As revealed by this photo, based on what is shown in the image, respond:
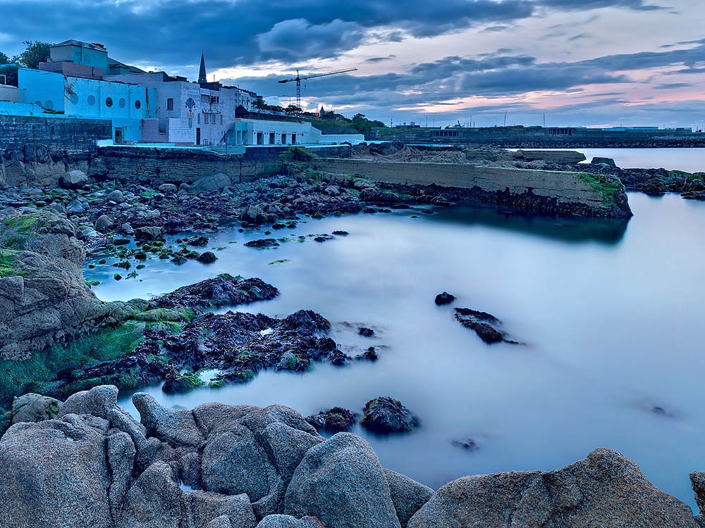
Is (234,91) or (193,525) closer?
(193,525)

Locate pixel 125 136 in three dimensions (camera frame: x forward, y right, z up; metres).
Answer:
(34.00, -14.69, 8.29)

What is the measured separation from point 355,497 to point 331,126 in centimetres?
5789

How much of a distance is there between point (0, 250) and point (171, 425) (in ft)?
16.1

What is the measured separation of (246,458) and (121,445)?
3.44 ft

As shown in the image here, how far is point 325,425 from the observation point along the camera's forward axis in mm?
6938

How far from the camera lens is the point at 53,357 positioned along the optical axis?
24.6 feet

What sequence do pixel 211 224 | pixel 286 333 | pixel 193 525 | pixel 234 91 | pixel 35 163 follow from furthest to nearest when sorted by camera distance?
pixel 234 91 → pixel 35 163 → pixel 211 224 → pixel 286 333 → pixel 193 525

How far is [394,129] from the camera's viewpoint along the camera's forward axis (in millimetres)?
78000

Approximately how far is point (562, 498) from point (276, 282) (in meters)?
10.7

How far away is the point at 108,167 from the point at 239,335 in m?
22.3

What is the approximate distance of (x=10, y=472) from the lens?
3.90m

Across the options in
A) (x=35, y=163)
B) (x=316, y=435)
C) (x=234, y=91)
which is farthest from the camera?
(x=234, y=91)

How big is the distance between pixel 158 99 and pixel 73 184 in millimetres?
12291

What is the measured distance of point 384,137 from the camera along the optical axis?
7119cm

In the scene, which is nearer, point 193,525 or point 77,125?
point 193,525

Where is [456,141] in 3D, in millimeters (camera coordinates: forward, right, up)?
(73500, 14567, 17134)

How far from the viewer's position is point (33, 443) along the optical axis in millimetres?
4156

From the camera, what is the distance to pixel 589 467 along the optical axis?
3.71 metres

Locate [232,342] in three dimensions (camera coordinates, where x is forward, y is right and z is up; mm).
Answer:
(9148, -2096, -1371)

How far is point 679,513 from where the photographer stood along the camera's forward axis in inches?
134

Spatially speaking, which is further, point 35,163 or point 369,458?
point 35,163

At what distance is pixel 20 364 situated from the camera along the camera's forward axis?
23.1 feet
